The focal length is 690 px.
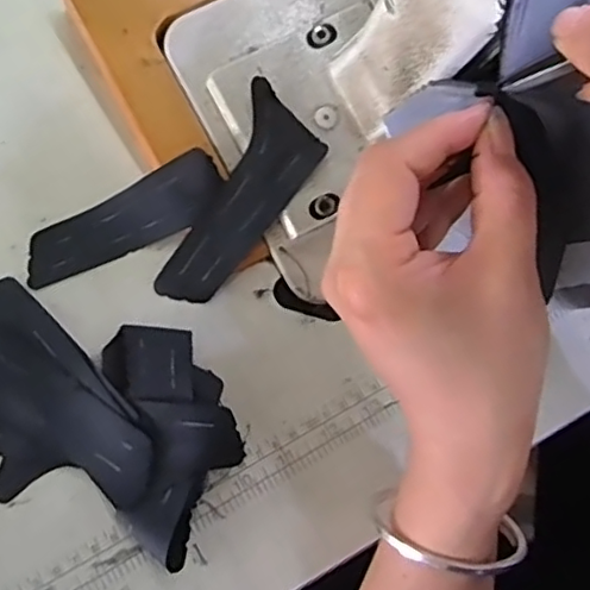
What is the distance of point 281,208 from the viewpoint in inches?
14.57

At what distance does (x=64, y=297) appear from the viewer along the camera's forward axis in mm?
364

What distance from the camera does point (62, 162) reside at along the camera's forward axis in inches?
14.97

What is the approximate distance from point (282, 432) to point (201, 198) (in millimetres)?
130

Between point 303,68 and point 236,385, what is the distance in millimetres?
174

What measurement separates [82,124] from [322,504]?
9.58 inches

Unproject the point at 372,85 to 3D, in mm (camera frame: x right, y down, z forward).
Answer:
(40, -108, 355)

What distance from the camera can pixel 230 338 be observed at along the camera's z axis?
0.36 m

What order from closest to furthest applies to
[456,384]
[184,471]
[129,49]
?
[456,384]
[184,471]
[129,49]

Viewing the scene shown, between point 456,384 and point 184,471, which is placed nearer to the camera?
point 456,384

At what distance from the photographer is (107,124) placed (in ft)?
1.27

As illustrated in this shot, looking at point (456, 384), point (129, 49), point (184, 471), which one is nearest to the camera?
point (456, 384)

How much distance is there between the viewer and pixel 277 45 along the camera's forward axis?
378mm

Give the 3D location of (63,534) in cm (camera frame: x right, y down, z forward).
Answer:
(-11.2, 11.6, 34.0)

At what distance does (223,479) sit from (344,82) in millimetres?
215

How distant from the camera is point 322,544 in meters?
0.34

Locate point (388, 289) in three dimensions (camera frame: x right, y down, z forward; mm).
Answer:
(30, -2, 226)

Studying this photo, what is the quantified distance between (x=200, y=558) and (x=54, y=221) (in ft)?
0.62

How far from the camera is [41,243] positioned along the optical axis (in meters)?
0.37

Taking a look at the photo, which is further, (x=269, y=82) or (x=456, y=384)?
(x=269, y=82)

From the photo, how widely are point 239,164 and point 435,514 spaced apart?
0.20 m

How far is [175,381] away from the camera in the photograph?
13.47 inches
